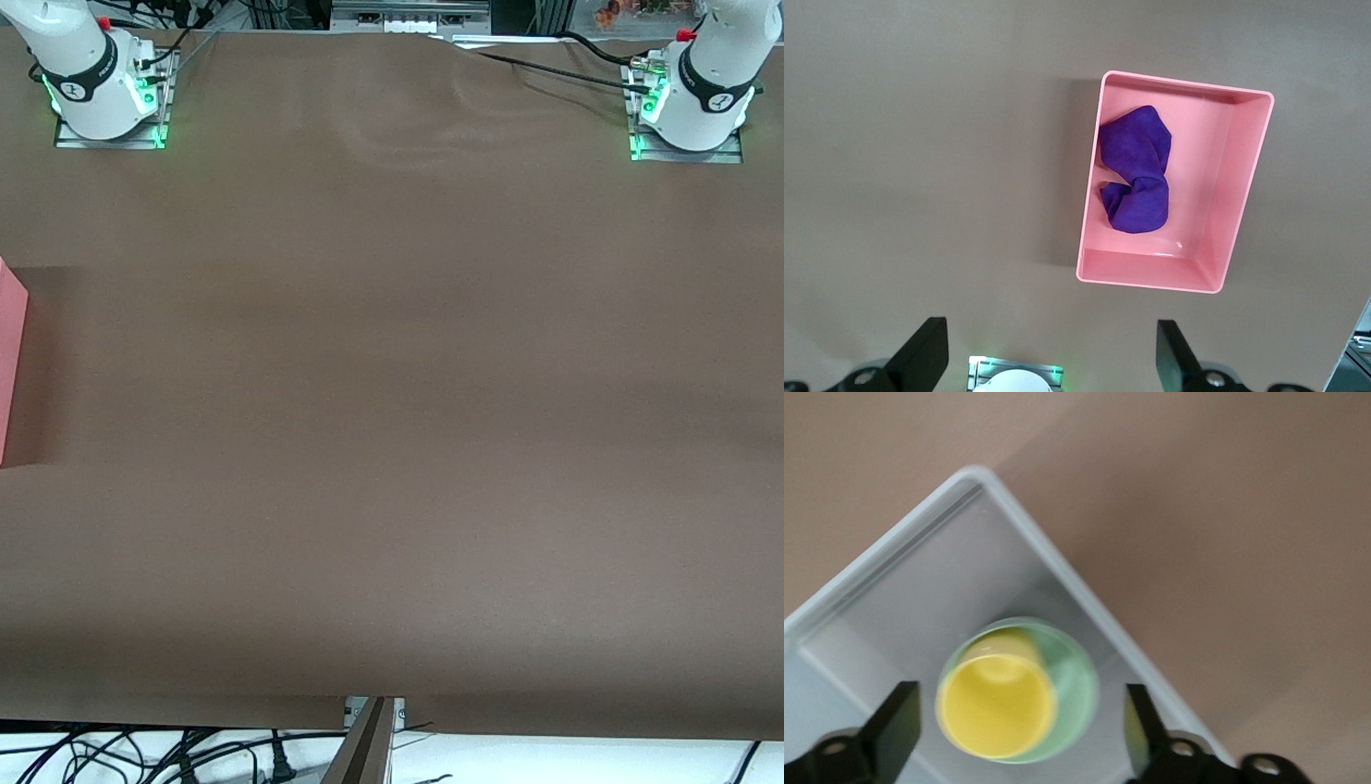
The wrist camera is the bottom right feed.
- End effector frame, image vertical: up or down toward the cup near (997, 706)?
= down
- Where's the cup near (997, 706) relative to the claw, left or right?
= left
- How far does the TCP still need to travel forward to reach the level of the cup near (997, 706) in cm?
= 12.7
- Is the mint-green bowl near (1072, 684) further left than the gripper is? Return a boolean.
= False
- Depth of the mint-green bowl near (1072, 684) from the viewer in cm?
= 35.0
